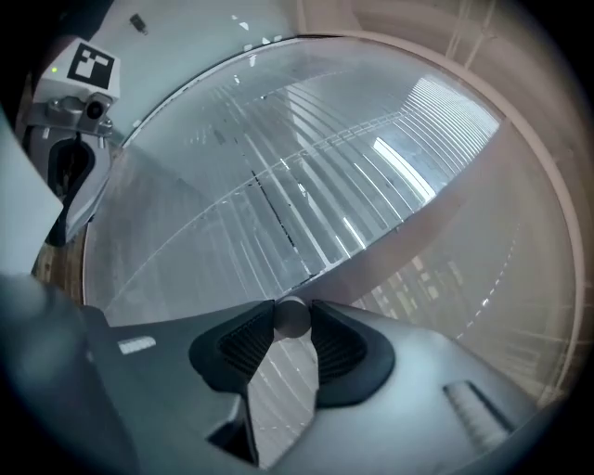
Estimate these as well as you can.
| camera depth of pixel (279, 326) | 0.10 m |
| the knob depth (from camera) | 0.10 m |
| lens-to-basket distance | not in the image |
